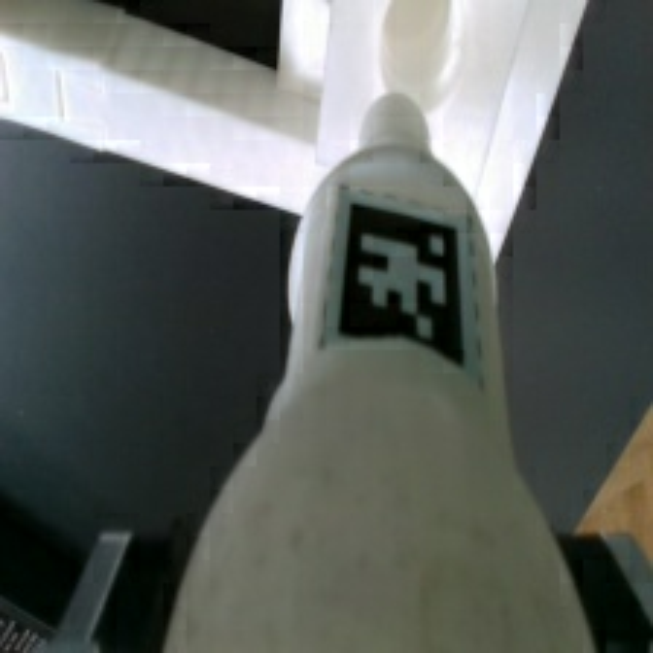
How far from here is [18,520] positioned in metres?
0.327

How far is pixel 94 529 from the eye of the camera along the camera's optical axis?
33.2 cm

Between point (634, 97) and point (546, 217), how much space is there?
0.047 metres

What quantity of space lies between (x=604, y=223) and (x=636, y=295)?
1.59 inches

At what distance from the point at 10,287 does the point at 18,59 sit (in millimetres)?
104

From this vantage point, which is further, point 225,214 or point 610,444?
point 610,444

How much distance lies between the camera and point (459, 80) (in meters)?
0.145

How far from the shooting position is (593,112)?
0.215 m

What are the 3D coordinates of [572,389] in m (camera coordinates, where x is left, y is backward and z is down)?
(-0.149, -0.286, 0.024)

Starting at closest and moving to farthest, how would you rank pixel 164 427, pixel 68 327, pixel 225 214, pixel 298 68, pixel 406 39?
pixel 406 39 → pixel 298 68 → pixel 225 214 → pixel 68 327 → pixel 164 427

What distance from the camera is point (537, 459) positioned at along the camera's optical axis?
311mm

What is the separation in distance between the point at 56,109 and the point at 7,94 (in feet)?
0.061

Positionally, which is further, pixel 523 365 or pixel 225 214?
pixel 523 365

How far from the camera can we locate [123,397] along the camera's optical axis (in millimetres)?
282

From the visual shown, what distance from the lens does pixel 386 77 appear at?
14.2 centimetres

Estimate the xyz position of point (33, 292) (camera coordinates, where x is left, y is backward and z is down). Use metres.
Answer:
(0.161, -0.250, -0.009)

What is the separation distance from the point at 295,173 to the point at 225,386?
116 millimetres

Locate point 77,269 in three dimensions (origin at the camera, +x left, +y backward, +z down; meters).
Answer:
(0.134, -0.244, -0.015)

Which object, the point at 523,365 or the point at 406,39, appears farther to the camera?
the point at 523,365

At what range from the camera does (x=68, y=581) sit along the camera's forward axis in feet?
1.123

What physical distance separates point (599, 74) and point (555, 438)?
145 millimetres

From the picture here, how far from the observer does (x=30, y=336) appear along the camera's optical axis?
0.858 ft

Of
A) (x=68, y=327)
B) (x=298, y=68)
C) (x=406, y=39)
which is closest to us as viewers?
(x=406, y=39)
